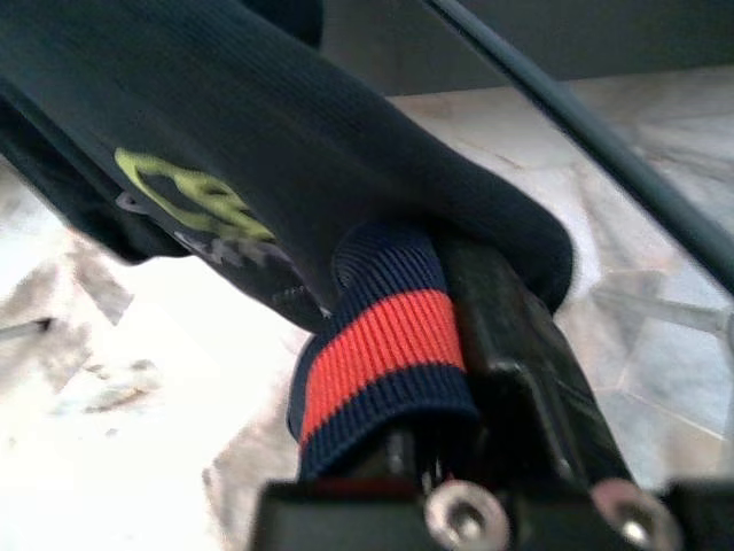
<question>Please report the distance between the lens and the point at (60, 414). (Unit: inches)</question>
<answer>approximately 33.0 inches</answer>
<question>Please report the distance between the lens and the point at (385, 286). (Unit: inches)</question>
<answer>approximately 2.5 inches</answer>
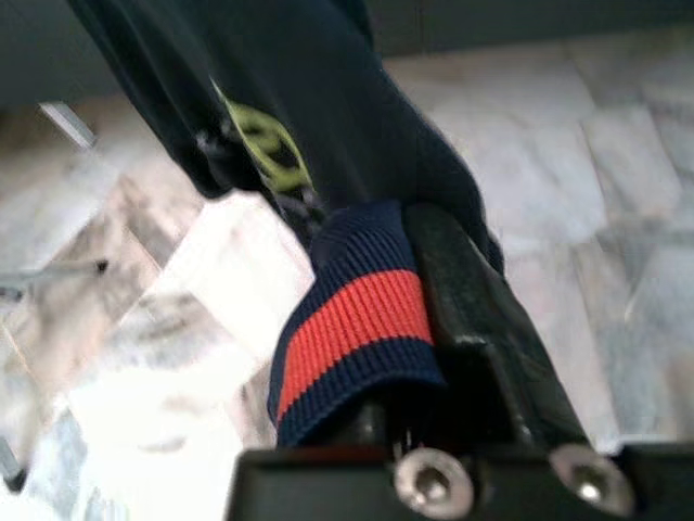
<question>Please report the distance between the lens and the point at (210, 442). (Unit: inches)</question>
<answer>approximately 29.7 inches</answer>
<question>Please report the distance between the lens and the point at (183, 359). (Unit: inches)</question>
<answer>approximately 33.2 inches</answer>
